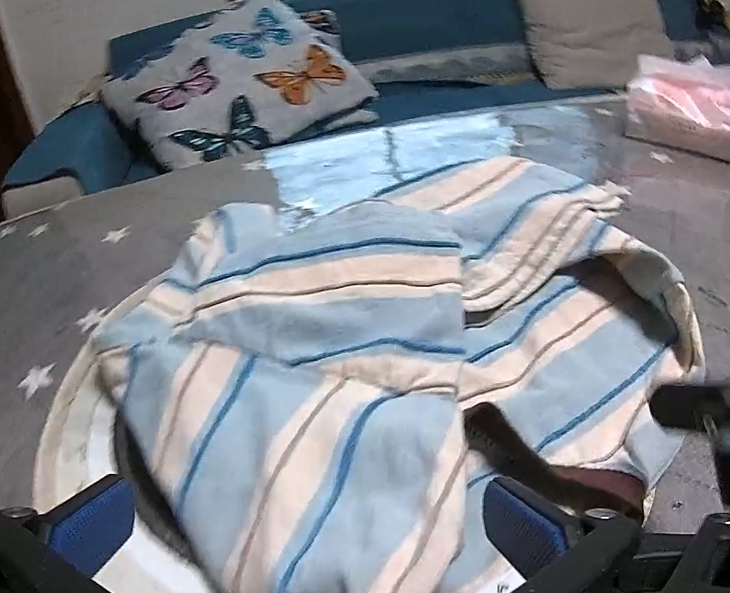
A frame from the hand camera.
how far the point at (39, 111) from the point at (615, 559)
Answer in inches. Roughly 81.4 in
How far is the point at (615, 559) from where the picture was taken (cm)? Roughly 7.8 cm
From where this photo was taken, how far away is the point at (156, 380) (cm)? Roughly 24.5 cm
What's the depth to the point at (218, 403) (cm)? Roughly 22.9 cm
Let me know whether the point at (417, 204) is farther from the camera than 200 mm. Yes
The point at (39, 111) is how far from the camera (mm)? Roughly 1651 mm
